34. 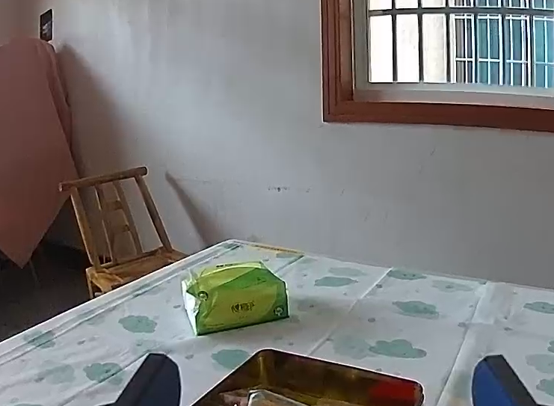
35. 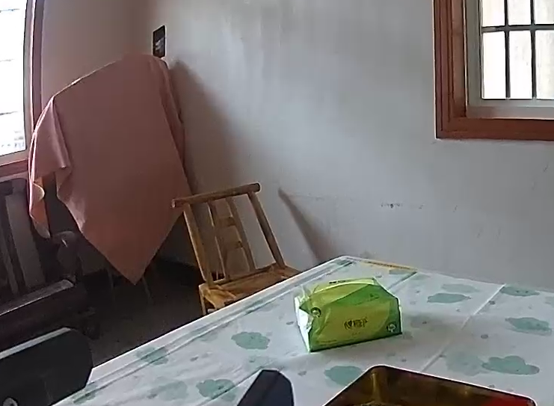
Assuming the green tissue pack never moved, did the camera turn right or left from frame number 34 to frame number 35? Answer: Left.
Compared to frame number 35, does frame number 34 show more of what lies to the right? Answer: Yes.
